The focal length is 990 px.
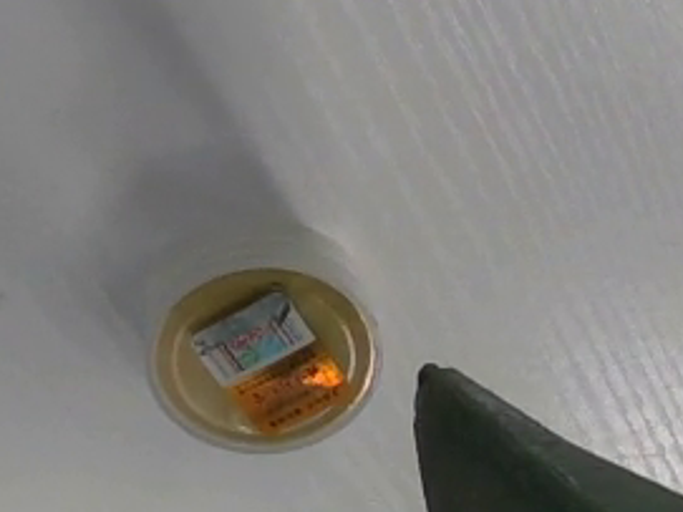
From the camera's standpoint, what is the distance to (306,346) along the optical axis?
0.162 m

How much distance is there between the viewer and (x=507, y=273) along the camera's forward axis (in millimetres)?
175

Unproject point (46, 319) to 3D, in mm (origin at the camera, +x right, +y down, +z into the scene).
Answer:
(-52, 11, 170)

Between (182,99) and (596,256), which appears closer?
(182,99)

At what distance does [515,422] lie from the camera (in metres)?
0.121

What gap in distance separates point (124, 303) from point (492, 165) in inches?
2.61

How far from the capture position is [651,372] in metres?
0.189

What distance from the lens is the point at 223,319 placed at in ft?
0.518

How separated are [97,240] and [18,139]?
0.022m

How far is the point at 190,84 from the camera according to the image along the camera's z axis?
0.151m

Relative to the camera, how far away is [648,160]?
16.7 cm

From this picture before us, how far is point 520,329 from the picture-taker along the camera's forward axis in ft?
0.596

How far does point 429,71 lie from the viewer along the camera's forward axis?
0.509ft

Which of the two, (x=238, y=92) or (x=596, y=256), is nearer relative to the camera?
(x=238, y=92)

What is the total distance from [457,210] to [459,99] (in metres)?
0.019

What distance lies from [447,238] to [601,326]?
0.034 m

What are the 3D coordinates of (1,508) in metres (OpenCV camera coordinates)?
(-0.069, 0.051, 0.192)

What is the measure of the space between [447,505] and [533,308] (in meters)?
0.054

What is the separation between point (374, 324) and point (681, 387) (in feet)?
0.211

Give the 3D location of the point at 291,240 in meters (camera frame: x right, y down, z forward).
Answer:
(-0.009, -0.003, 0.167)
